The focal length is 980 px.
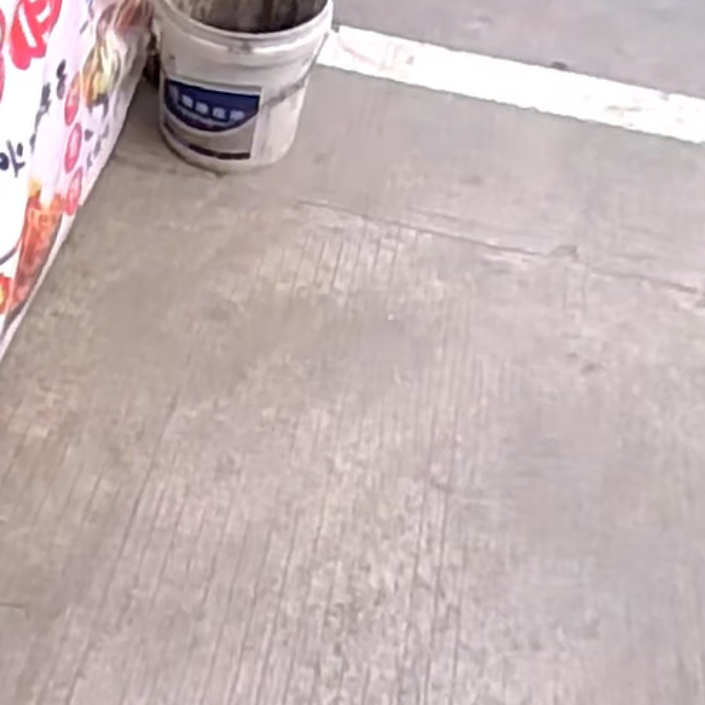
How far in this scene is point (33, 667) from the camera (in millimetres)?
1200

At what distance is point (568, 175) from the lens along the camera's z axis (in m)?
1.878

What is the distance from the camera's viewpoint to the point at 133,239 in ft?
5.219

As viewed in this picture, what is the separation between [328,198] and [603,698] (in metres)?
0.871

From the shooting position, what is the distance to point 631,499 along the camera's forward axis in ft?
4.924

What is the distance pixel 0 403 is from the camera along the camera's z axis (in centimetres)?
136.9

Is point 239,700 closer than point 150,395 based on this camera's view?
Yes

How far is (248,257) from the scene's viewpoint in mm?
1611

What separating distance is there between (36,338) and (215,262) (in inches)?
12.54

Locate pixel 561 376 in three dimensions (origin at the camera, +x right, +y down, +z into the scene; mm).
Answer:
(313, 25, 1613)

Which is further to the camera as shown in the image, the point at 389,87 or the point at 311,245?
the point at 389,87

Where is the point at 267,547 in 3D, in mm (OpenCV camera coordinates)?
(-117, 243, 1348)

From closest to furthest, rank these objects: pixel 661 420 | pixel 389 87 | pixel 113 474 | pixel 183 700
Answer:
pixel 183 700, pixel 113 474, pixel 661 420, pixel 389 87

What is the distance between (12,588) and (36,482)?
143mm

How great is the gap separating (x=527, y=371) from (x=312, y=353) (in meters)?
0.339

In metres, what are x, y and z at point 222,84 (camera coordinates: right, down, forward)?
(-0.211, -0.438, 1.554)

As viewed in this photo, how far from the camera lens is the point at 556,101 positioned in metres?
2.026

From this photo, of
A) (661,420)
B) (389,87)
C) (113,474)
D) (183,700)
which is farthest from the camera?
(389,87)

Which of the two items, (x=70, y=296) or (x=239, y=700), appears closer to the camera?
(x=239, y=700)

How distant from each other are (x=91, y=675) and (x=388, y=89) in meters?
1.242

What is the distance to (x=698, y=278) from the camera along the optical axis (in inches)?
70.23

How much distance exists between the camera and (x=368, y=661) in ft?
4.262

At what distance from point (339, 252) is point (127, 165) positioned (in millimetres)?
410
